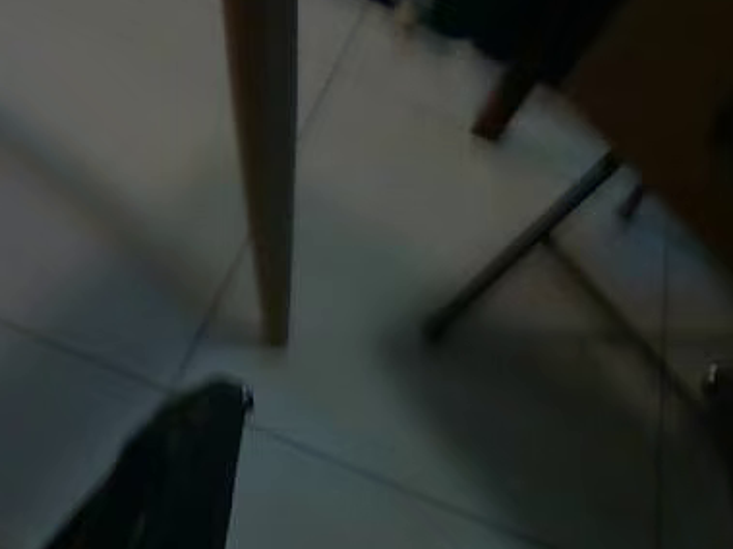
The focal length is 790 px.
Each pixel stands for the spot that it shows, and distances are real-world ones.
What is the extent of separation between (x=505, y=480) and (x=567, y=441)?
101mm

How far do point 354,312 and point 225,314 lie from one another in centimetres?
14.5

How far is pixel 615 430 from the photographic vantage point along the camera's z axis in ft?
3.009

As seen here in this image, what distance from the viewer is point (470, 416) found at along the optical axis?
0.856 metres

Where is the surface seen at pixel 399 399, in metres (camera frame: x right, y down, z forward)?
(0.038, 0.133, 0.835)

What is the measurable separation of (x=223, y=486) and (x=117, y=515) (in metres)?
0.024

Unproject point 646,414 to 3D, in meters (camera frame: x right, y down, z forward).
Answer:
(0.351, 0.174, 0.949)

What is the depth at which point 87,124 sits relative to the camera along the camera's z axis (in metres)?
0.902

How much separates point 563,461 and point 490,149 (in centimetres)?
46.6

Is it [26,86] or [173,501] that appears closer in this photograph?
[173,501]

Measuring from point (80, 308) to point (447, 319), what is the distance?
1.268 feet

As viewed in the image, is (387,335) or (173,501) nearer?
(173,501)

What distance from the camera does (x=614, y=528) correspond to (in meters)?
0.849

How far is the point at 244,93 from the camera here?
1.716 ft

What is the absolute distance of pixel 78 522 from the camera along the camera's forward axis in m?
0.076

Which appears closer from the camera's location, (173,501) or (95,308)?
(173,501)

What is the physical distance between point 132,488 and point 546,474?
0.830 m

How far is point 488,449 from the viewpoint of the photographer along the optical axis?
33.18 inches

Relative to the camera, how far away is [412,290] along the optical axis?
917 mm

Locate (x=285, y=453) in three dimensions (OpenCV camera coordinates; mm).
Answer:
(-77, 174, 763)

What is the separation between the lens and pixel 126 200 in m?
0.863
